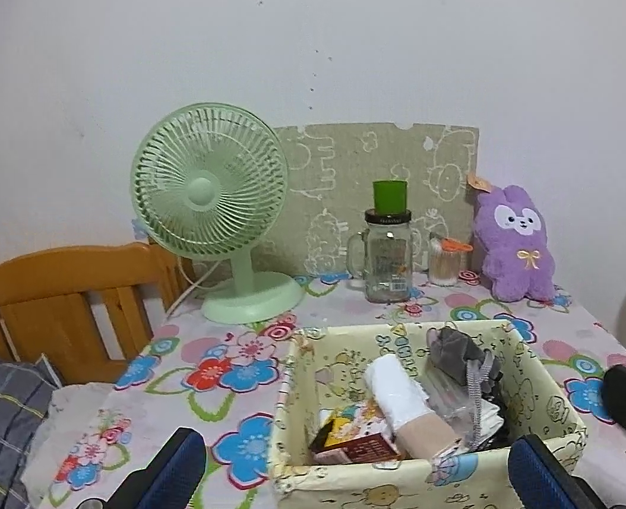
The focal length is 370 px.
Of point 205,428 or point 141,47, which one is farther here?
point 141,47

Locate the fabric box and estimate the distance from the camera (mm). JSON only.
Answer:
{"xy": [429, 498], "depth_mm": 164}

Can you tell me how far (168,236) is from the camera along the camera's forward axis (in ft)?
1.556

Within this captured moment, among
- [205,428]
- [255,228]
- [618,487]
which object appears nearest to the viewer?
[618,487]

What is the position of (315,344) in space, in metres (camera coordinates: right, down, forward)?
(0.002, 0.076, 0.303)

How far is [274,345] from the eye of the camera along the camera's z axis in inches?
18.43

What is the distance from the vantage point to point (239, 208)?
45.3 cm

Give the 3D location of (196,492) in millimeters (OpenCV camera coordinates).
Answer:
(-105, 193, 250)

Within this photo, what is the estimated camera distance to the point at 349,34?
568mm

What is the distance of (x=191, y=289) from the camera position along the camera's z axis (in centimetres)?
68.1

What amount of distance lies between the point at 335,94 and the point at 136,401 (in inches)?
22.20

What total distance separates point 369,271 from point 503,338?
0.933 ft

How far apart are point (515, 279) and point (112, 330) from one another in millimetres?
848

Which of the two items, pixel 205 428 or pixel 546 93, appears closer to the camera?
pixel 205 428

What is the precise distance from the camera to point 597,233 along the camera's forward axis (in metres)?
0.624

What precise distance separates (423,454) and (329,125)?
0.570 m

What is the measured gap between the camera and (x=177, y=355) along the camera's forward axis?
1.537 feet

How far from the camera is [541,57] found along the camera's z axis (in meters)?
0.536
